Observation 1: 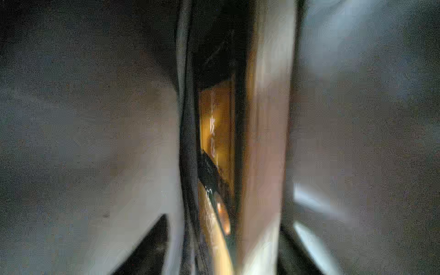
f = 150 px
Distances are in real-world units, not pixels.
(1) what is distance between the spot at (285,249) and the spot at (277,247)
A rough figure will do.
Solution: 1 cm.
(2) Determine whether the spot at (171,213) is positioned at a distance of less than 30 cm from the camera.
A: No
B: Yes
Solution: B: Yes
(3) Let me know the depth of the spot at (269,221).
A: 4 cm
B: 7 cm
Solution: B: 7 cm
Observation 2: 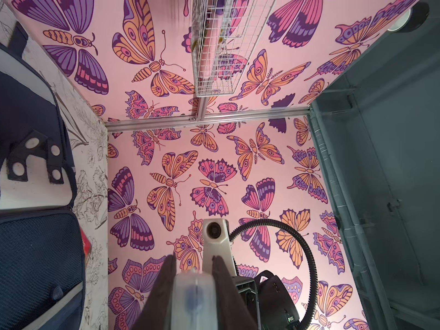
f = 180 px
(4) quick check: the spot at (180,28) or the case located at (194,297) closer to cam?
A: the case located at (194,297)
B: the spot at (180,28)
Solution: A: the case located at (194,297)
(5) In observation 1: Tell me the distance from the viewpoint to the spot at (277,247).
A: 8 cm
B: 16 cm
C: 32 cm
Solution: A: 8 cm
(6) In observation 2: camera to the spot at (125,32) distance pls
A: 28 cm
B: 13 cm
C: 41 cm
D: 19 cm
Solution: C: 41 cm
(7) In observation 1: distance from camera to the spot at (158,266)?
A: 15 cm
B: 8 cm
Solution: B: 8 cm
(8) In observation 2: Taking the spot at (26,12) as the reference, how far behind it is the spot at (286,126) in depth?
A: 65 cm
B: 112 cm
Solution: A: 65 cm
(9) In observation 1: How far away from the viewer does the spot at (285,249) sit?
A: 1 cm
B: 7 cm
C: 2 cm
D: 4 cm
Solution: B: 7 cm
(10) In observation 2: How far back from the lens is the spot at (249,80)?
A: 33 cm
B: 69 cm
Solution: B: 69 cm
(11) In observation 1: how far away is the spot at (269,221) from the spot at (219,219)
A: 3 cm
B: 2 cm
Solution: A: 3 cm
